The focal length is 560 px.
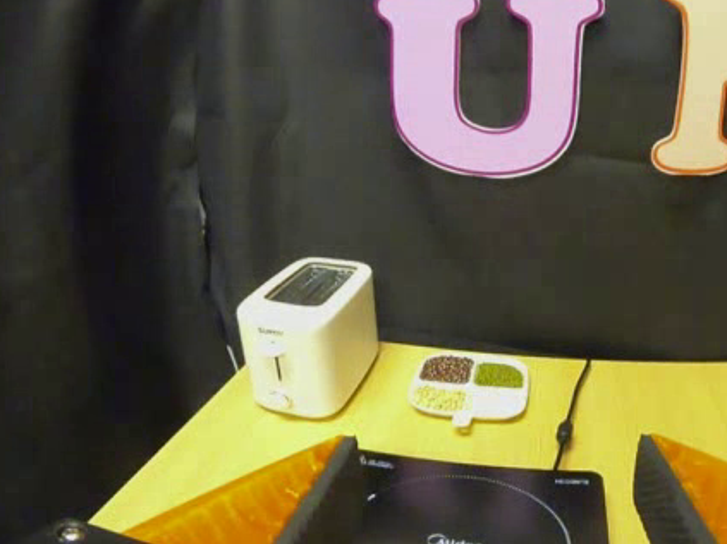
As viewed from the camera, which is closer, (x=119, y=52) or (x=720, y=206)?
(x=720, y=206)

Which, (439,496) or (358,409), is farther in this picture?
(358,409)

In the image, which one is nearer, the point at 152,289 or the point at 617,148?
the point at 617,148

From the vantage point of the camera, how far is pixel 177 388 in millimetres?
901

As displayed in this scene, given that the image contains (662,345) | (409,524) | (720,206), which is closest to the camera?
(409,524)

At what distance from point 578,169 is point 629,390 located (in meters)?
0.342

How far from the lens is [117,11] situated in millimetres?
659

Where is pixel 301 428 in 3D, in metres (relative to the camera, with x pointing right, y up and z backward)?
(-0.083, -0.217, -0.650)

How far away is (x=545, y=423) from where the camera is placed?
619 mm

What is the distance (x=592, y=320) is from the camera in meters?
0.710

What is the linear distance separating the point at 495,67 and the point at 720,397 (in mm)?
576

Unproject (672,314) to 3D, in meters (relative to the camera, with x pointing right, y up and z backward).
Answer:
(0.415, -0.078, -0.662)

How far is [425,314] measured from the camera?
0.799 metres

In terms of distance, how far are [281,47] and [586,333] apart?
0.639 metres

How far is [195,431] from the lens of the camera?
645 mm

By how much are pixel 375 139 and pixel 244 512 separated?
2.198 feet

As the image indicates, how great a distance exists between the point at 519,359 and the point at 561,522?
37.4 cm

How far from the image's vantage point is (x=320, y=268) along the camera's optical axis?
74.8 centimetres

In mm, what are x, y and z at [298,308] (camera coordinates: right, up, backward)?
(-77, -48, -640)

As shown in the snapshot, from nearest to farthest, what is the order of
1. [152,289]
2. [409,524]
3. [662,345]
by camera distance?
1. [409,524]
2. [662,345]
3. [152,289]

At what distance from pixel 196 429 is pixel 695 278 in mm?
683

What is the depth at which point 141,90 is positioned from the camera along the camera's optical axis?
0.745 m

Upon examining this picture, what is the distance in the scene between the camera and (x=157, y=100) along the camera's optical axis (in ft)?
2.544
